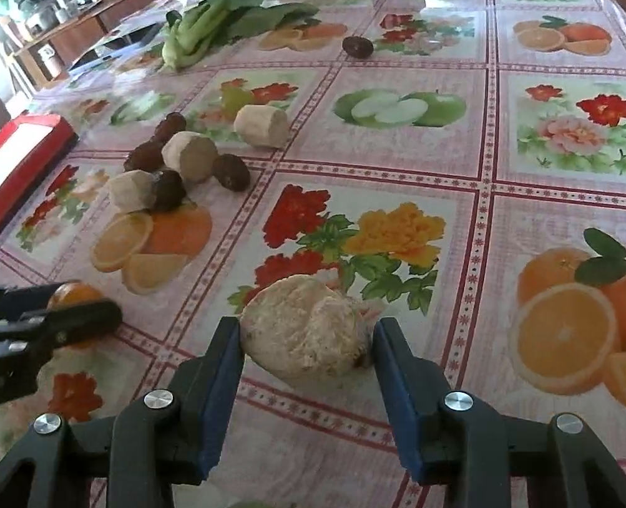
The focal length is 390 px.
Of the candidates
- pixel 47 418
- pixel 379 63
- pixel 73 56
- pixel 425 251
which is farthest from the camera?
pixel 73 56

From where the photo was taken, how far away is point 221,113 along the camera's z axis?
271 mm

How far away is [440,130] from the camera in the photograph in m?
0.203

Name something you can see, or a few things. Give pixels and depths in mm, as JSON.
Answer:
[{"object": "orange", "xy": [73, 293], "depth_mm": 166}, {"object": "pale beige chunk", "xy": [302, 318], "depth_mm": 105}]

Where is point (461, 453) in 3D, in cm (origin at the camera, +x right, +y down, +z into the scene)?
(2.9, 3.9, 6.4)

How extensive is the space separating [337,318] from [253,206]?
4.69 inches

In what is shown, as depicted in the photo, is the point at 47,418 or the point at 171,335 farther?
the point at 171,335

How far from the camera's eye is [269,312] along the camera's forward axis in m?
0.108

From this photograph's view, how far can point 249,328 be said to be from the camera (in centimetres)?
10.8

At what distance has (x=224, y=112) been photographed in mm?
269

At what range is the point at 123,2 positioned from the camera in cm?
118.0

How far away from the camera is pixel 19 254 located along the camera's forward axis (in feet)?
0.799

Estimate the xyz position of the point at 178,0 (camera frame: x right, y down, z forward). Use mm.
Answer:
(-250, -466, 567)

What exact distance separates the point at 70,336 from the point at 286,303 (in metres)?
0.109

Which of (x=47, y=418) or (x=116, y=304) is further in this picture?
(x=116, y=304)

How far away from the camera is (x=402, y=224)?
174 millimetres

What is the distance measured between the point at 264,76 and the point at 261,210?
0.502 feet

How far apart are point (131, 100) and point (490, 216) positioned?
352 millimetres
